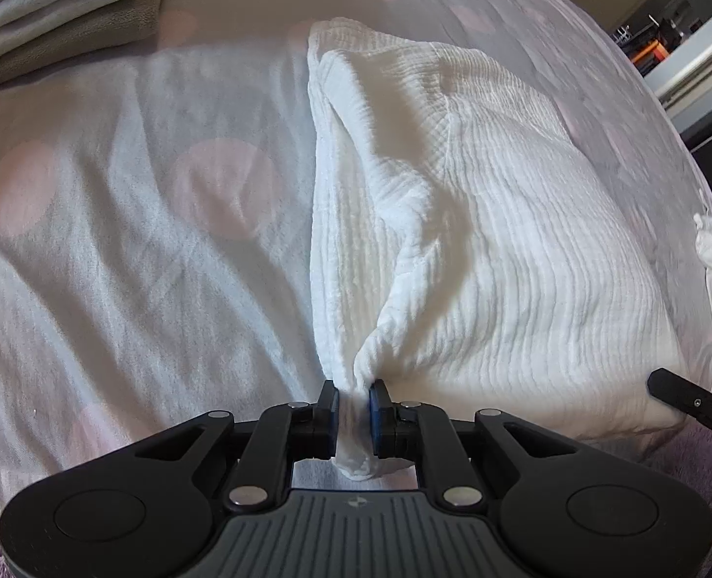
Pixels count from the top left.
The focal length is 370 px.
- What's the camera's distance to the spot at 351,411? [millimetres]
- 143mm
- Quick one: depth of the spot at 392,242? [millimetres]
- 175mm
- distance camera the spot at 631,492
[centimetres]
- 4.8cm
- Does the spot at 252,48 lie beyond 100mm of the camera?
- yes
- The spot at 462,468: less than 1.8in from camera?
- no
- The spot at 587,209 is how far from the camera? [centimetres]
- 20.5cm
